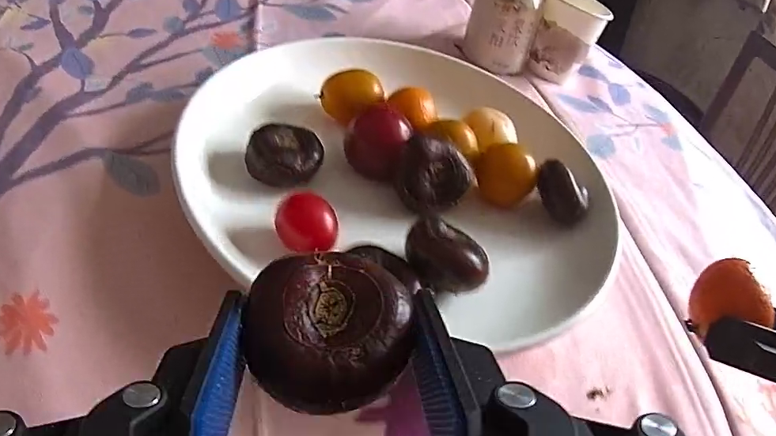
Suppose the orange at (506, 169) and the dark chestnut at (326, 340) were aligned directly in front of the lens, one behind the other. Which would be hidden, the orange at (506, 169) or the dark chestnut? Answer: the orange
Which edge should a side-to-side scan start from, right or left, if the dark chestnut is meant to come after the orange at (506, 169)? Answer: right
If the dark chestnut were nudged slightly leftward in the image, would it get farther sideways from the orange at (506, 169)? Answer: yes
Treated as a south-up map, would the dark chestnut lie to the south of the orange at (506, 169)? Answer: no
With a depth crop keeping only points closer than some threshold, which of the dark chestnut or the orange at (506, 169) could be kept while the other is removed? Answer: the dark chestnut
